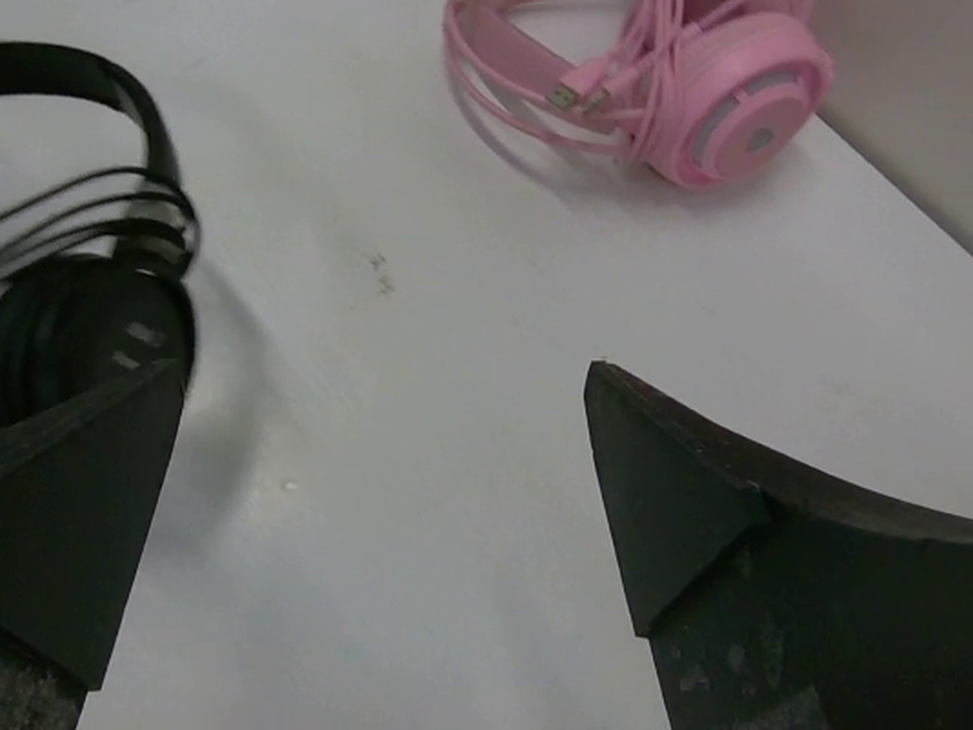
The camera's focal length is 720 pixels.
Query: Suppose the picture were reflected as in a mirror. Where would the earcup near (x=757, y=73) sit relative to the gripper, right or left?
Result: left
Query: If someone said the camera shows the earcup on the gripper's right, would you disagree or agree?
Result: agree
